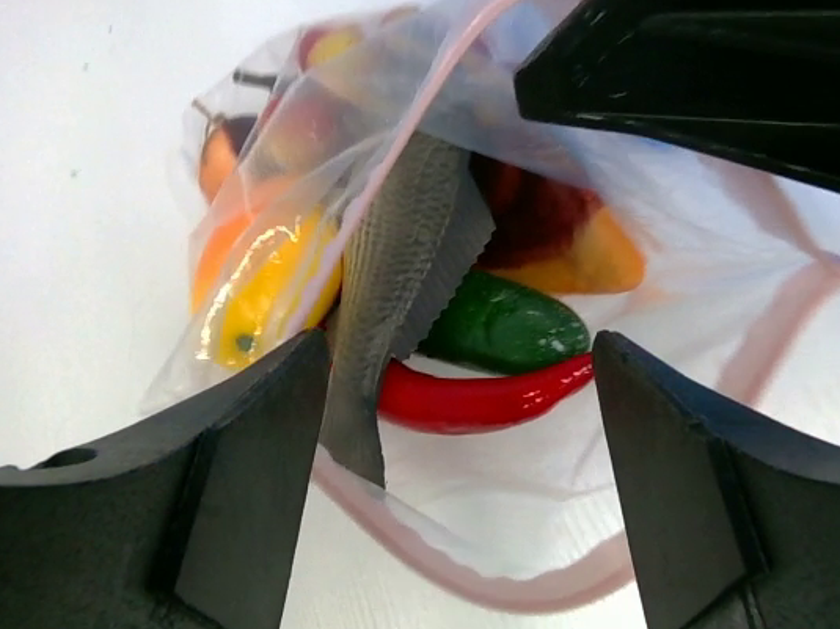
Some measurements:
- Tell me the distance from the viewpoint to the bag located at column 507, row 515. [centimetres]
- 29.8 centimetres.
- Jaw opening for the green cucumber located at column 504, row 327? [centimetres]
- 3.6 centimetres.
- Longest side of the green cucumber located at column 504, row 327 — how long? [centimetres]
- 5.5 centimetres.
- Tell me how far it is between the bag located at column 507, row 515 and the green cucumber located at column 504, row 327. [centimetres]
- 11.3 centimetres.
